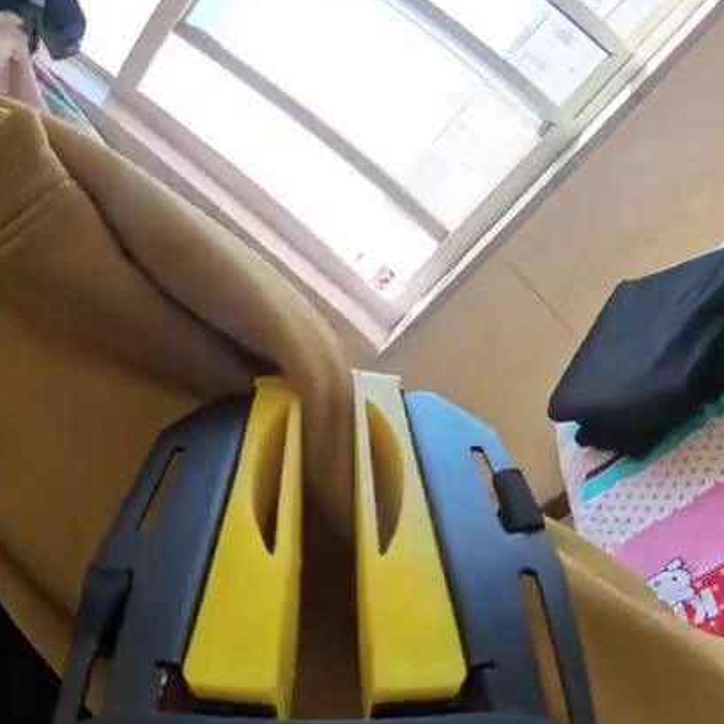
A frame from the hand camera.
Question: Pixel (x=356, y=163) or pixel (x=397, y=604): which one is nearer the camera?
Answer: Pixel (x=397, y=604).

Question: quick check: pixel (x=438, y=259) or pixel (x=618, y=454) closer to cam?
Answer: Pixel (x=618, y=454).

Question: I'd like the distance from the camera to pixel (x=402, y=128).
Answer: 1.3 metres.

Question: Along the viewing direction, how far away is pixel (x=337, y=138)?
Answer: 1.4 metres.

